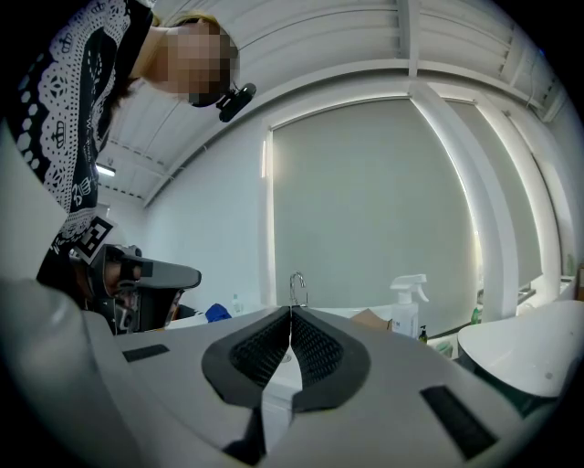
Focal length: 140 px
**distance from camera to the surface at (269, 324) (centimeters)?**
7.9 centimeters

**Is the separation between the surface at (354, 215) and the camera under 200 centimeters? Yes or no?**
yes

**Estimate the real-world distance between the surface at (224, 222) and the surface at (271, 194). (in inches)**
19.1 inches

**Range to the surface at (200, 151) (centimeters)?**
169.7 centimeters

